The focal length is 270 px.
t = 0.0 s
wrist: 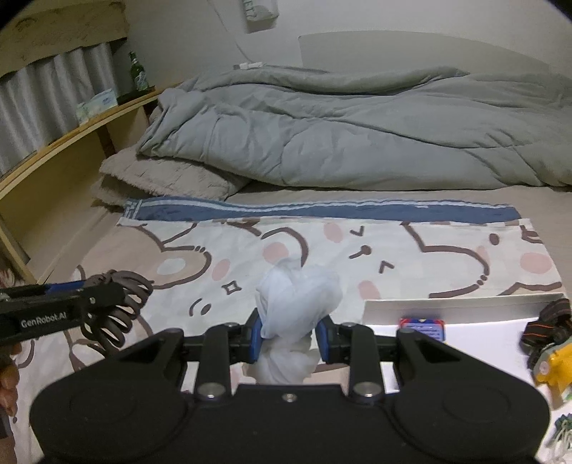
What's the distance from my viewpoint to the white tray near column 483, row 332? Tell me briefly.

10.8 inches from the camera.

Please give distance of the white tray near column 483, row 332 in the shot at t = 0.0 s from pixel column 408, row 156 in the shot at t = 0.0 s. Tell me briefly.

Somewhere around 16.8 inches.

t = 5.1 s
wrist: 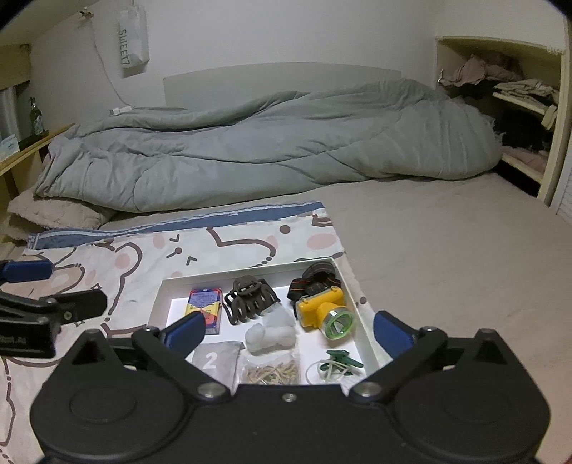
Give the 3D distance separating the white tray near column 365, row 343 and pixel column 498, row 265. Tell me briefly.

Best guess: 16.7 inches.

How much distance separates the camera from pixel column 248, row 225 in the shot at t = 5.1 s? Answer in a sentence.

Its depth is about 24.7 inches.

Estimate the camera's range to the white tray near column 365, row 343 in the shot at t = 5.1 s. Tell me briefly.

Around 13.4 inches.

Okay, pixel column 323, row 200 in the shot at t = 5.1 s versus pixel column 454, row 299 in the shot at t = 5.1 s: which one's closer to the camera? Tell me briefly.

Pixel column 454, row 299 in the shot at t = 5.1 s.

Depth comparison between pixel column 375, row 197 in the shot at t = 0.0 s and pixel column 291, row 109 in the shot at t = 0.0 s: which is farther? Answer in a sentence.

Pixel column 291, row 109 in the shot at t = 0.0 s is deeper.

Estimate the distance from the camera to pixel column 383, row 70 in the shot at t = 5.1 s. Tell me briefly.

42.3 inches from the camera.

